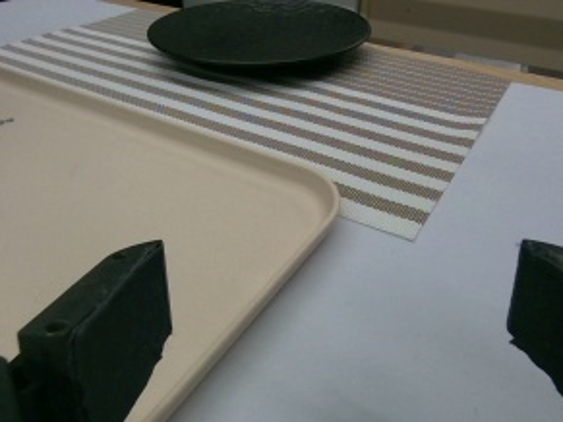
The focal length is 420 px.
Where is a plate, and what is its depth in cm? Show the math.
Pixel: (258, 33)
Opposite edges: (148, 34), (370, 34)
Size in the image = 370 - 148 = 222 px
True size ≈ 20.0 cm
Distance from the camera = focal length × true size / size in the image = 420 × 20.0 / 222 = 37.8 cm
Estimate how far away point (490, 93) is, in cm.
33.7
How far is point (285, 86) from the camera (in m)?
0.344
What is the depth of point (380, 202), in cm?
22.6
